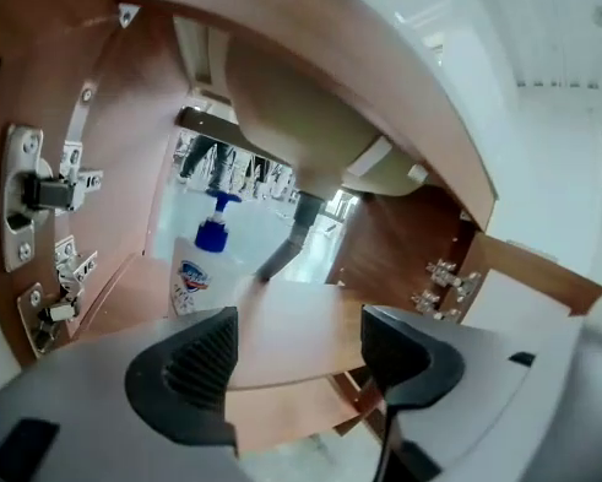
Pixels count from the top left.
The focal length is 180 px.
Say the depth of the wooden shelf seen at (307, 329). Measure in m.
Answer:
0.309 m
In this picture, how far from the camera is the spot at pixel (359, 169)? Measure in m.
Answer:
0.229 m
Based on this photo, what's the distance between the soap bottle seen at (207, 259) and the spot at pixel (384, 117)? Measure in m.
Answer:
0.185 m
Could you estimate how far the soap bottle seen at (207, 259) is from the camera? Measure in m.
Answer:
0.165 m
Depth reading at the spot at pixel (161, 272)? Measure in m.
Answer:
0.296 m
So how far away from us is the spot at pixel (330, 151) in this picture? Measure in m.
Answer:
0.208 m
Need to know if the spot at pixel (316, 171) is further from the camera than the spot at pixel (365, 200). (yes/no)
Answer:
No
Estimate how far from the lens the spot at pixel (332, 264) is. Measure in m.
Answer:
0.666 m
